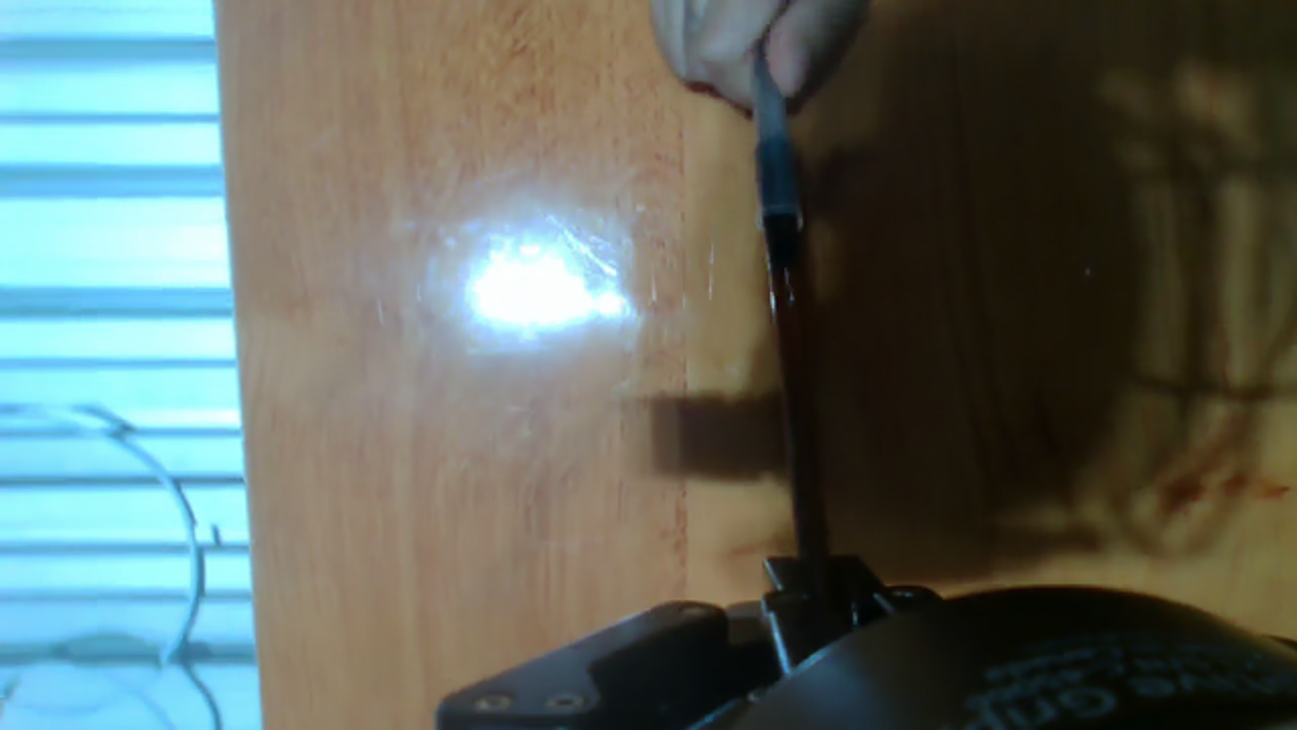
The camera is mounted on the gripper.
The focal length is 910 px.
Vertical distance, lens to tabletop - 341 mm
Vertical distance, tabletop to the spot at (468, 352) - 0 mm
